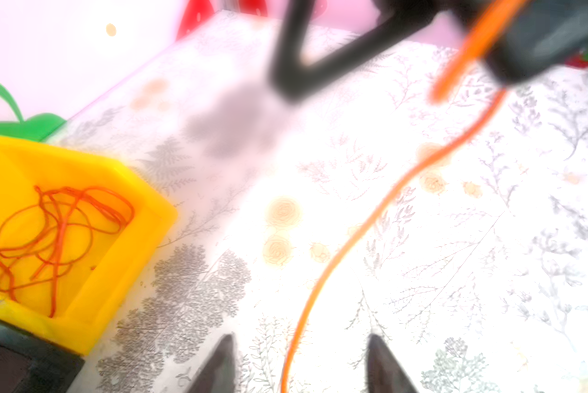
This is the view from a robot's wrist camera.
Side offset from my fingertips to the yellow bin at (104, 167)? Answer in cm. left: 16.2 centimetres
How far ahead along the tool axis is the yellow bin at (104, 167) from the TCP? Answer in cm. roughly 17.1 centimetres
